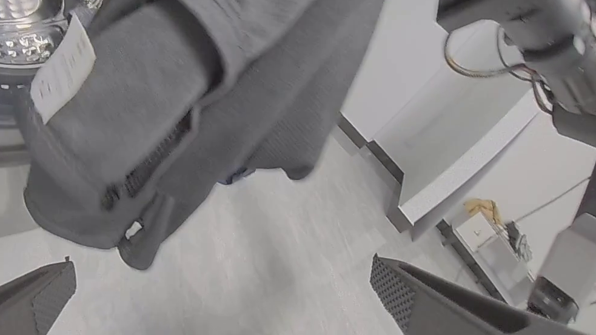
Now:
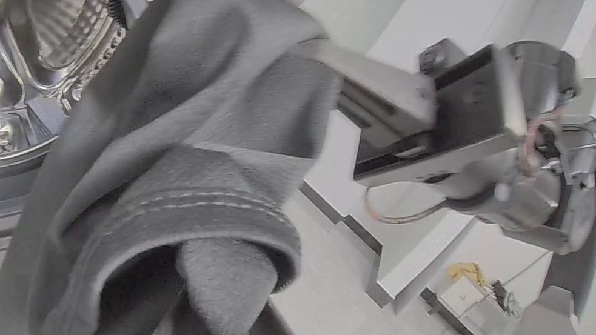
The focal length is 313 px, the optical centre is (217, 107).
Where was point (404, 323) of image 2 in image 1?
[420, 250]
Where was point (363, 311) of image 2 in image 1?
[382, 234]
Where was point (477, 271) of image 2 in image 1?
[493, 209]
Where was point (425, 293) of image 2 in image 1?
[441, 225]
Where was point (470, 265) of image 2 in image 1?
[488, 201]
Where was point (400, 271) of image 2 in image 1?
[421, 198]
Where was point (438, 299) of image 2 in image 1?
[453, 232]
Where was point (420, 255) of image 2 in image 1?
[443, 184]
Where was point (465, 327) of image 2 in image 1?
[476, 263]
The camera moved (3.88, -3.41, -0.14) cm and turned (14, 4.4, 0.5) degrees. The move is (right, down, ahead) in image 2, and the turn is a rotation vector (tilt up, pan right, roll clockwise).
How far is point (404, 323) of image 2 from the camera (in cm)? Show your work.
Same point in image 1: (420, 250)
Lens distortion: too large to triangulate
Depth ≈ 150.2 cm
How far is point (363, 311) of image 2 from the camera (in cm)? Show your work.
Same point in image 1: (382, 234)
Lens distortion: too large to triangulate
Depth ≈ 137.6 cm
